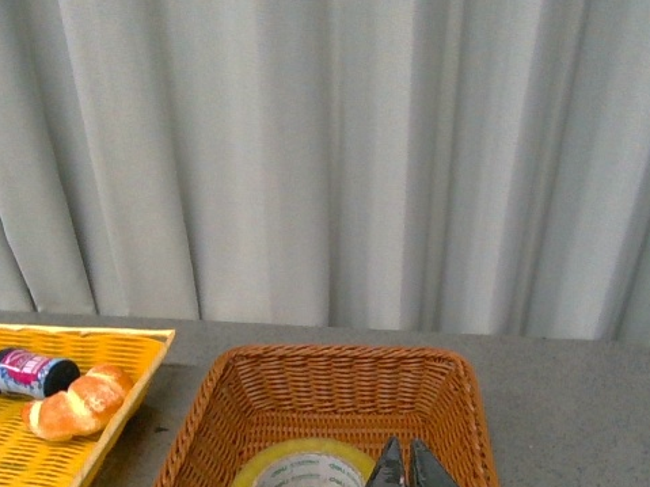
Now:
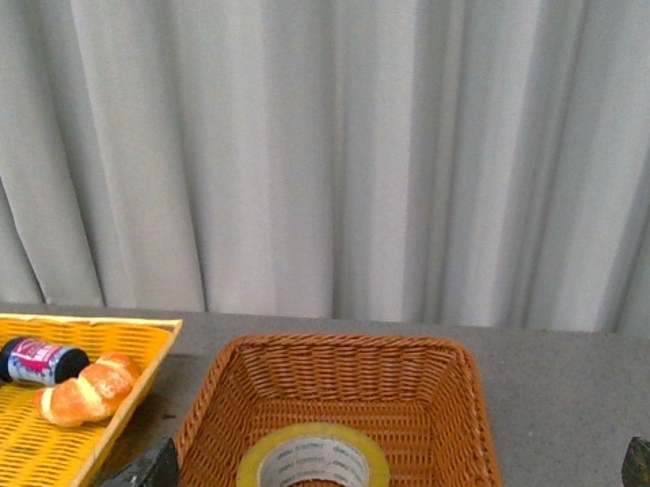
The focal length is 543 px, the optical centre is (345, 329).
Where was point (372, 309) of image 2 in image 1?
[369, 317]
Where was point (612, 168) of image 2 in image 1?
[613, 174]
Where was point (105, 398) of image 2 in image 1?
[95, 411]
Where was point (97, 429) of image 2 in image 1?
[87, 443]
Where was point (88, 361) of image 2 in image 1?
[79, 373]
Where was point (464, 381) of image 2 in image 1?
[464, 394]
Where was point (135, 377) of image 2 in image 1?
[126, 390]
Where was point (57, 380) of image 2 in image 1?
[46, 393]
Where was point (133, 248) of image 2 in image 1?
[125, 255]
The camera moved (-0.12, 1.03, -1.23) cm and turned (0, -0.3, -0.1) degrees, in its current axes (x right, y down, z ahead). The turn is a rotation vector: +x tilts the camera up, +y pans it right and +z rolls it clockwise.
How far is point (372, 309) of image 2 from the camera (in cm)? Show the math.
Same point in image 1: (369, 317)
Lens distortion: small
Corrected for the turn = (369, 317) rotated by (0, 0.3, 0.1) degrees = (372, 317)
Parallax in y = 317 − 309 = 8 px, too small to triangulate
Depth by eye ≈ 72.5 cm
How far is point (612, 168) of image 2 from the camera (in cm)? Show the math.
Same point in image 1: (613, 174)
Lens distortion: small
Corrected for the turn = (613, 174) rotated by (0, 0.3, 0.1) degrees = (617, 174)
Parallax in y = 174 − 168 = 6 px, too small to triangulate
Depth by eye ≈ 60.5 cm
